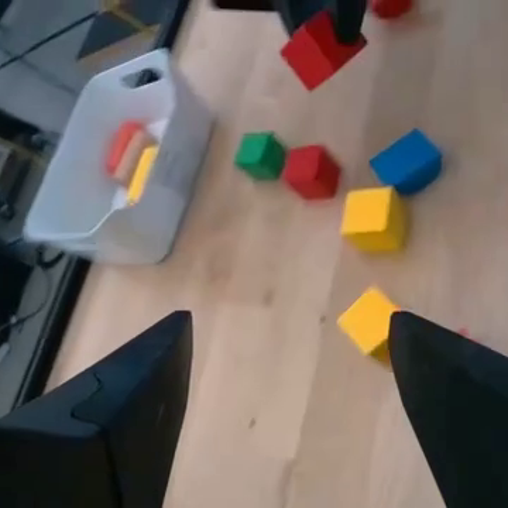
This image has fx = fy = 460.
A sideways reach starts at the red cube @ [316, 55] and ends at the blue block @ [407, 164]. Which image direction is that, right or left? -> right
If the red cube @ [316, 55] were knocked directly away from the blue block @ [407, 164], would it slide toward the right or left edge of the picture? -> left
Of the red cube @ [316, 55] and the yellow cube @ [373, 227], is the red cube @ [316, 55] the one that isn't nearer the camera? -> no
